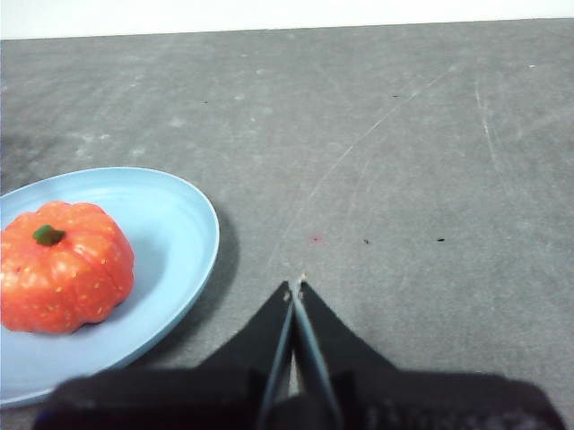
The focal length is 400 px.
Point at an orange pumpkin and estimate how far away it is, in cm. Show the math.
Position in the image: (66, 254)
Endpoints: (67, 203), (67, 331)
Span in the image = 331 - 203 = 128 px
Physical span ~ 7.5 cm
Depth = focal length * physical span / span in the image = 400 * 7.5 / 128 = 23.4 cm
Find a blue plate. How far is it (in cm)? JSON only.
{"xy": [166, 219], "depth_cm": 31.5}
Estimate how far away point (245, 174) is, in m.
0.366
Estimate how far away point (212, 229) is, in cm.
28.2
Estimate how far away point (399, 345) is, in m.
0.228
